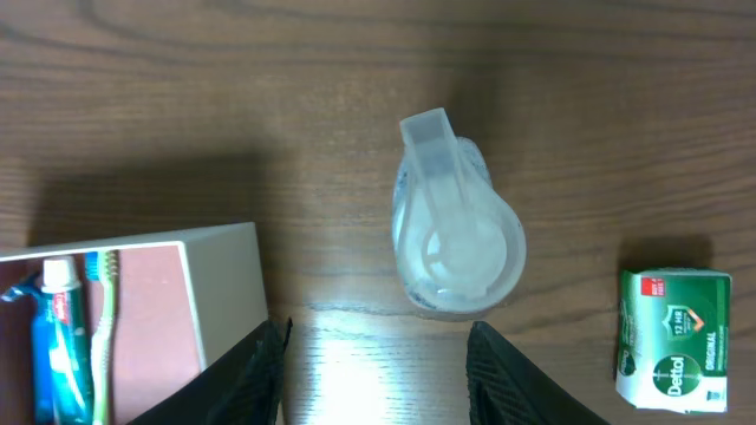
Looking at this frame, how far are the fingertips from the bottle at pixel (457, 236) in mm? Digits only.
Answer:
37
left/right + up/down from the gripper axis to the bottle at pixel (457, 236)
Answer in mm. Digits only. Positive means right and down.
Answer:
22, -22
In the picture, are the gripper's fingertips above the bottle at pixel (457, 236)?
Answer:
no
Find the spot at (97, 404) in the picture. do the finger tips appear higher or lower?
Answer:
higher
